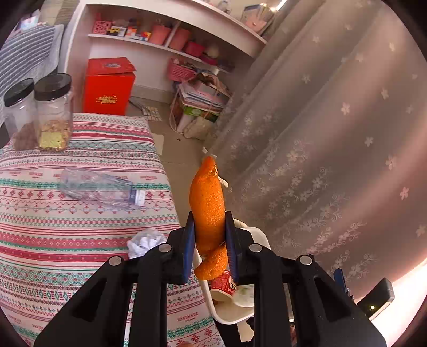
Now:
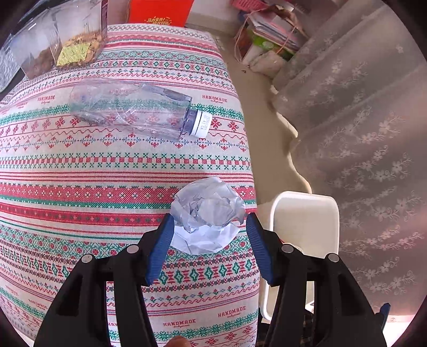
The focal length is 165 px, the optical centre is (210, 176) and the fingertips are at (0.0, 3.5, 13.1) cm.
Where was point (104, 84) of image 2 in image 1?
[79, 172]
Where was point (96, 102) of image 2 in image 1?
[76, 185]
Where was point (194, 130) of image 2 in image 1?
[136, 202]
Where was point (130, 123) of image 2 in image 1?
[98, 199]
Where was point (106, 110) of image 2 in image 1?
[82, 190]
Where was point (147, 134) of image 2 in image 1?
[109, 206]
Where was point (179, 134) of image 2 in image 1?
[128, 205]
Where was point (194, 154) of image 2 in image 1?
[139, 216]
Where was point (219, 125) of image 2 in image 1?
[152, 196]
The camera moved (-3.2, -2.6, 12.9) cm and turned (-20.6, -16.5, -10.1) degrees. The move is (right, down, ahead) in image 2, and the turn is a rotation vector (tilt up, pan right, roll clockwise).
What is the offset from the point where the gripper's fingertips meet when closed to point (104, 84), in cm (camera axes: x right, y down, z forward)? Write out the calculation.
Match in image 1: (79, 172)
Lens distortion: too large to triangulate
Estimated depth ≈ 14.2 cm
Right of the camera ≈ -12.6 cm
Down from the camera ≈ -11.0 cm
From the fingertips = (right, down, depth) − fingertips = (-12.6, -11.0, 14.2) − (0.0, 3.5, 13.1) = (-12.6, -14.5, 1.1) cm
Between the fingers? no
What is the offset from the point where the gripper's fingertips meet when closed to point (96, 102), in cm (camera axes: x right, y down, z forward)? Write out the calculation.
Match in image 1: (76, 185)
Lens distortion: too large to triangulate
Estimated depth ≈ 14.2 cm
Right of the camera ≈ -13.1 cm
Down from the camera ≈ -8.5 cm
From the fingertips = (right, down, depth) − fingertips = (-13.1, -8.5, 14.2) − (0.0, 3.5, 13.1) = (-13.1, -12.0, 1.1) cm
Between the fingers? no
